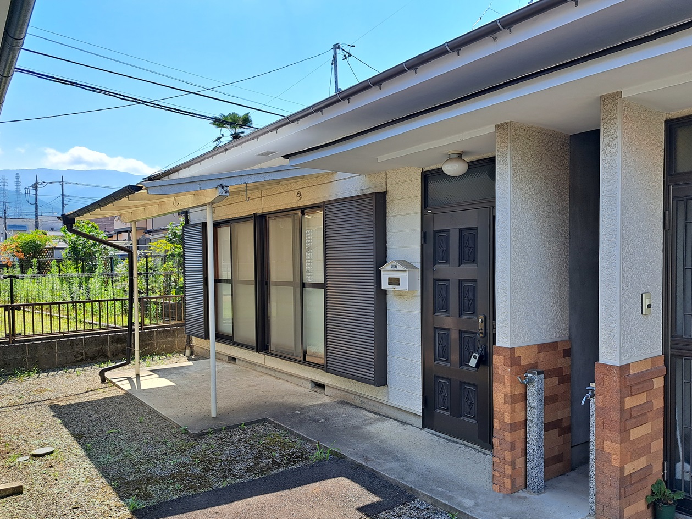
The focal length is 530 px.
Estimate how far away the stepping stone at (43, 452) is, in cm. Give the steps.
Opposite edges: (30, 454), (54, 448)
Actual size: about 20.9 cm
Apparent size = sqrt((54 - 30)^2 + (454 - 448)^2) = 25 px
Distance = focal length * actual size / apparent size = 530 * 20.9 / 25 = 443.1 cm
